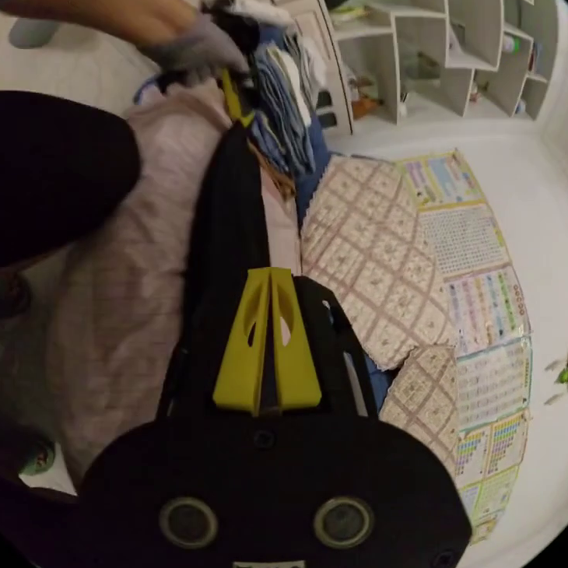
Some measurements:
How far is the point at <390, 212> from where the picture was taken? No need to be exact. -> About 1.18 meters
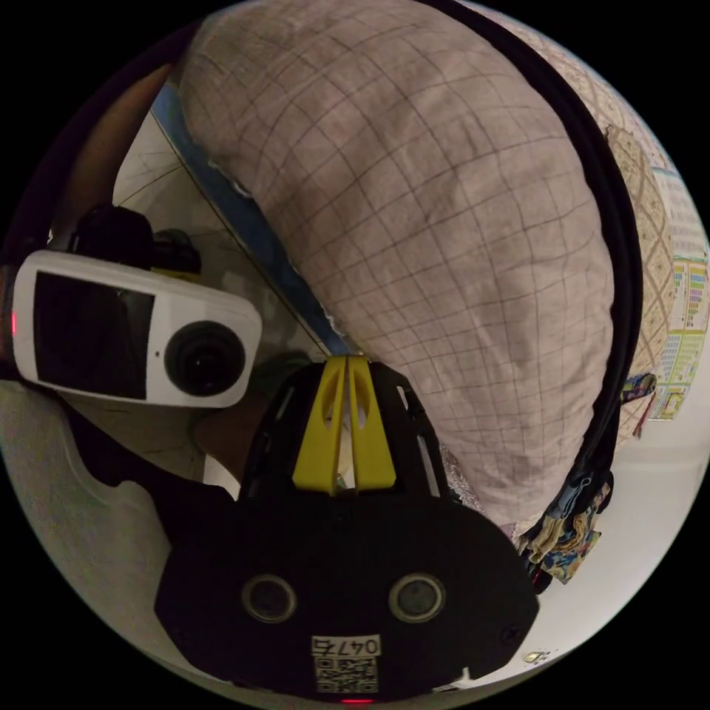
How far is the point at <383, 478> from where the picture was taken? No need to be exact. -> About 0.06 meters
